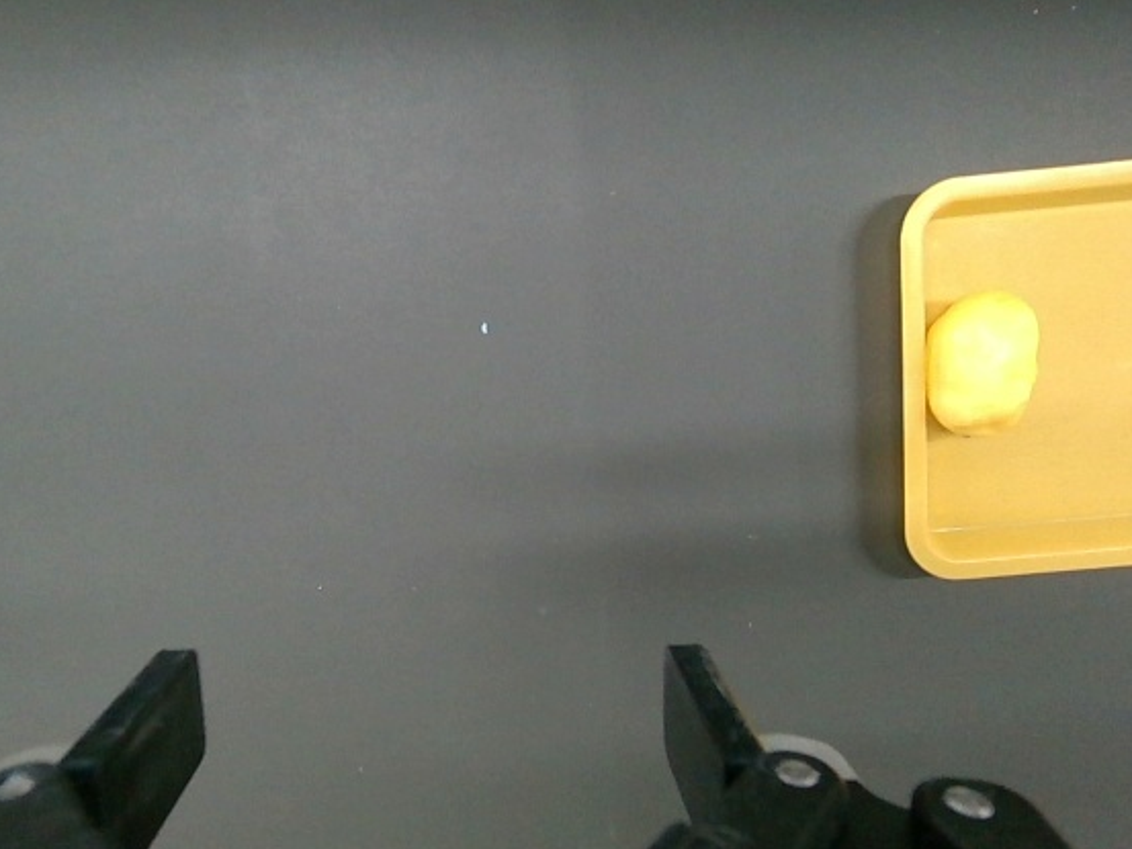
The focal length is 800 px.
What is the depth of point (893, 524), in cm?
55.6
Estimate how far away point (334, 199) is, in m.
0.531
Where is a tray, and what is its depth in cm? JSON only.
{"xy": [1036, 498], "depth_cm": 54.9}
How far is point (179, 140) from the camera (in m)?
0.527
